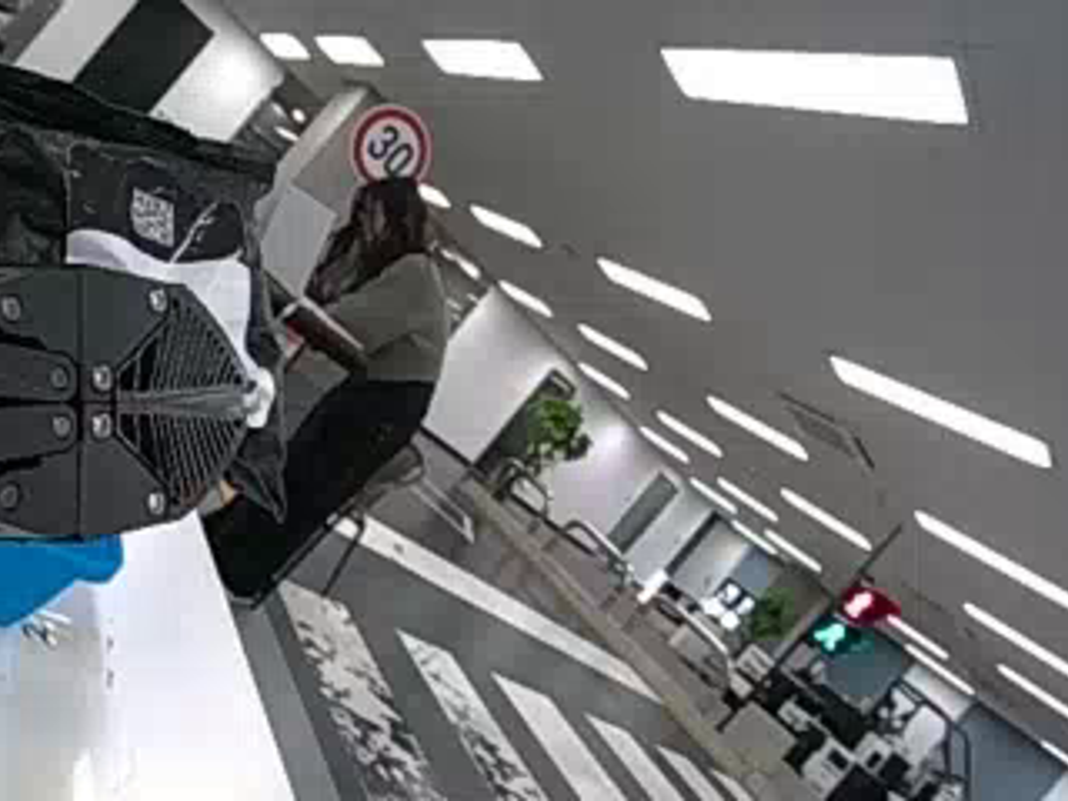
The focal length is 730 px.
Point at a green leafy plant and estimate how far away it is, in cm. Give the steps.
Position in the image: (562, 442)
Edge pixels: (557, 398), (557, 462)
Size in pixels = 462 − 398 = 64 px
True size ≈ 61.6 cm
Depth = focal length × true size ÷ size in pixels = 730 × 61.6 ÷ 64 = 702.6 cm
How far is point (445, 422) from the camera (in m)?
7.012
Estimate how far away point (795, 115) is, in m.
2.865
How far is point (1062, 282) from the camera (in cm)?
257.2
